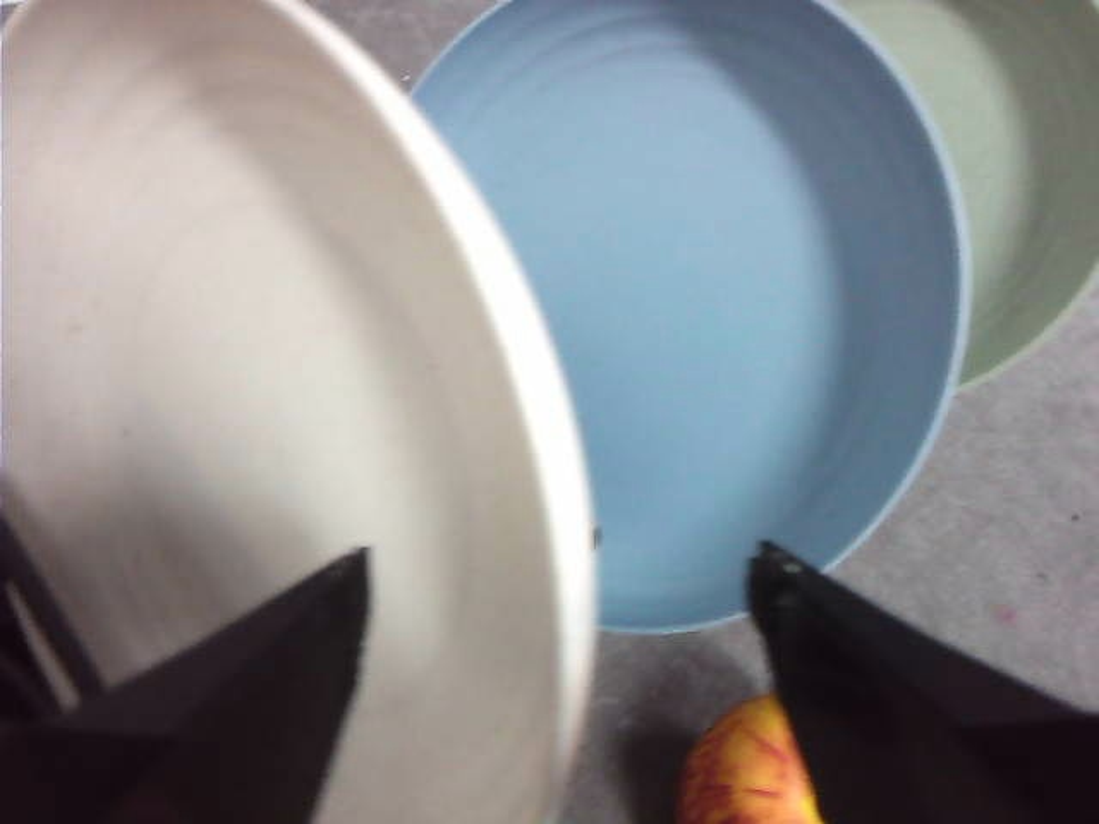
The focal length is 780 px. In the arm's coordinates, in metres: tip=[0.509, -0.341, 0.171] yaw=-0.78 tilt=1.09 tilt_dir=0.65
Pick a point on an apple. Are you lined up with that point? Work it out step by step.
Apple: pixel (746, 776)
Where the gripper would land if lowered straight down: (561, 570)
Offset right in the picture ≈ 0.074 m
Offset up in the picture ≈ -0.003 m
Picture right, in the arm's axes = (cos(yaw), sin(yaw)) = (cos(-0.78), sin(-0.78)) = (0.711, -0.703)
Picture up, in the arm's axes = (-sin(yaw), cos(yaw)) = (0.703, 0.711)
Move = offset right × picture right + offset up × picture up = 0.074 × (0.711, -0.703) + (-0.003) × (0.703, 0.711) = (0.051, -0.054) m
Target = tip + move = (0.509, -0.341) + (0.051, -0.054) = (0.560, -0.395) m
Distance to move = √(0.051² + (-0.054)²) = 0.074 m
Lined up (within 0.02 m)? 0.074 ≥ 0.02, so no
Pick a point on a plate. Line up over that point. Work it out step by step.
Plate: pixel (711, 175)
Where the gripper would land if lowered straight down: (561, 570)
Offset right in the picture ≈ 0.048 m
Offset up in the picture ≈ 0.140 m
Picture right, in the arm's axes = (cos(yaw), sin(yaw)) = (cos(-0.78), sin(-0.78)) = (0.711, -0.703)
Picture up, in the arm's axes = (-sin(yaw), cos(yaw)) = (0.703, 0.711)
Move = offset right × picture right + offset up × picture up = 0.048 × (0.711, -0.703) + 0.140 × (0.703, 0.711) = (0.133, 0.066) m
Target = tip + move = (0.509, -0.341) + (0.133, 0.066) = (0.642, -0.275) m
Distance to move = √(0.133² + 0.066²) = 0.148 m
Lined up before moving (within 0.02 m)? 0.148 ≥ 0.02, so no
